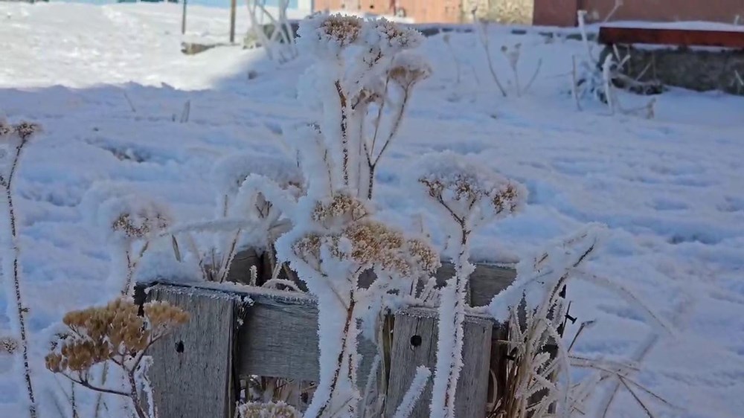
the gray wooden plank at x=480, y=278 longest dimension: 0.42 m.
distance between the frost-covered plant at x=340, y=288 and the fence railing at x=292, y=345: 0.32 m.
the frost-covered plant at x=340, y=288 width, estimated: 0.16 m.
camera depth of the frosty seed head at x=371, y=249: 1.20 m.
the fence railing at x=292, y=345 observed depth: 1.55 m.
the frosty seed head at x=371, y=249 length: 0.14 m.
